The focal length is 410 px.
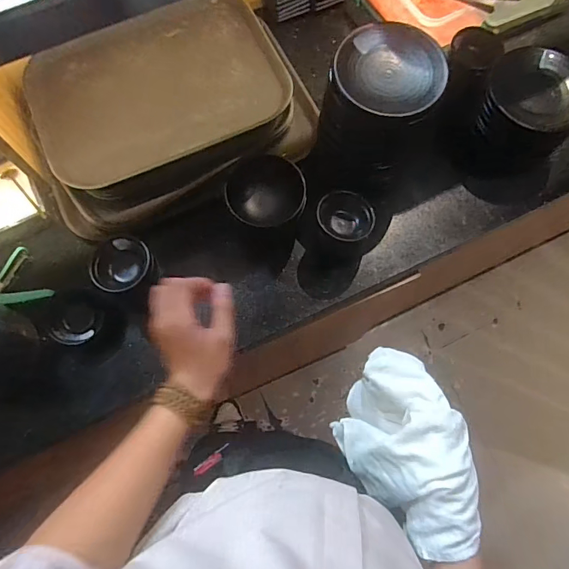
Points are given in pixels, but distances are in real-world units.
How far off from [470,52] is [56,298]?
2.450ft

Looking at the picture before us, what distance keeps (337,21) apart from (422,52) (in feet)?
1.170

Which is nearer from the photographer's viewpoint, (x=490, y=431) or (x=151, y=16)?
(x=151, y=16)

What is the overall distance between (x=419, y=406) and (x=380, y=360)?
0.070 m

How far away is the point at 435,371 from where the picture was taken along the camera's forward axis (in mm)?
1463

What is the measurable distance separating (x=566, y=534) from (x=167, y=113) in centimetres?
183.9

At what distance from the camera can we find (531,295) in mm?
1550

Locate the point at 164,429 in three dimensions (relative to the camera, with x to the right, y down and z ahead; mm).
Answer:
(-123, 148, 414)

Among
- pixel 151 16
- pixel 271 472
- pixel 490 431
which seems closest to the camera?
pixel 271 472

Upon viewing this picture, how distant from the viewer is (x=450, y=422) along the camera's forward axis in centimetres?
42.5

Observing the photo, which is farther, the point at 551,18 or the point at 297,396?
the point at 297,396

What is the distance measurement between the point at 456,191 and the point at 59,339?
650 millimetres

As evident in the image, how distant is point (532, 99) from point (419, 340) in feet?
3.251

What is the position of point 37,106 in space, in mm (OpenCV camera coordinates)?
(-395, -285, 648)

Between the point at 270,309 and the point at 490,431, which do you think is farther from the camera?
the point at 490,431

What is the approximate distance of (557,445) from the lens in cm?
149.5

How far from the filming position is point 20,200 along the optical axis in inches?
26.23

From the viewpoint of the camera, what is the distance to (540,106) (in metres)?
0.599

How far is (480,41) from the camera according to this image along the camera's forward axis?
61.9 cm

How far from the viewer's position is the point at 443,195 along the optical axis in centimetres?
67.2

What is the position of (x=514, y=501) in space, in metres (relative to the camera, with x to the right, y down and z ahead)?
(0.879, 0.829, 1.551)

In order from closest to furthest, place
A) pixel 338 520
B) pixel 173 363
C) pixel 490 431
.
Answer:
pixel 338 520 < pixel 173 363 < pixel 490 431

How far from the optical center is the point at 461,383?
146.2 centimetres
